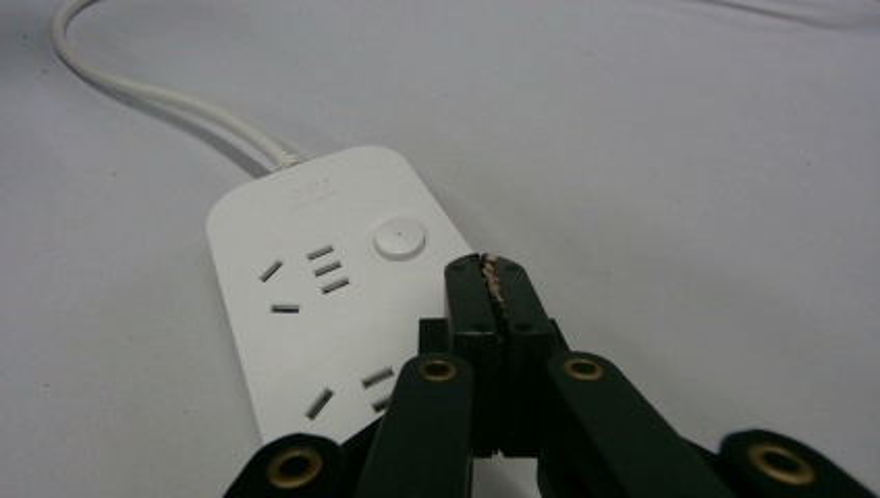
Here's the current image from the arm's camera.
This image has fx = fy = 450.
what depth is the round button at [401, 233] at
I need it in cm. ~13.0 centimetres
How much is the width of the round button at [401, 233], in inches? ~0.6 inches
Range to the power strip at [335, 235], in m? ~0.133 metres
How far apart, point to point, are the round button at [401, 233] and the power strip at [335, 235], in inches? ~0.8 inches
